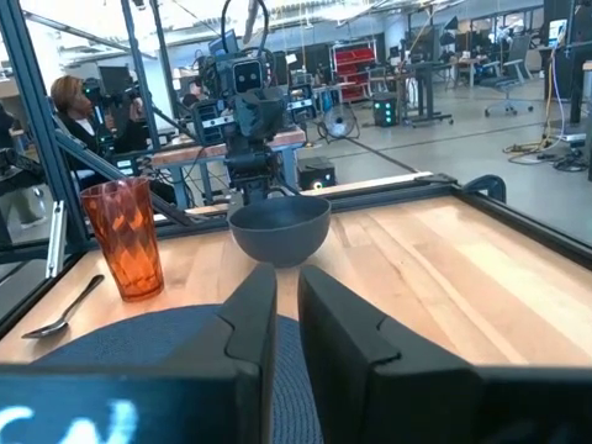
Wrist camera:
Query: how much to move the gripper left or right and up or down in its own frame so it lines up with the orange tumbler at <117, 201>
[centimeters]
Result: 18.2 to the left and 10.7 down
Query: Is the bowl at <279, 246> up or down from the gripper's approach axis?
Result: down
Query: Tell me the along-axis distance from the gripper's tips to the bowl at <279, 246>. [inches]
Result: 15.6
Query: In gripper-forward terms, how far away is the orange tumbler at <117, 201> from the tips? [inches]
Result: 15.6
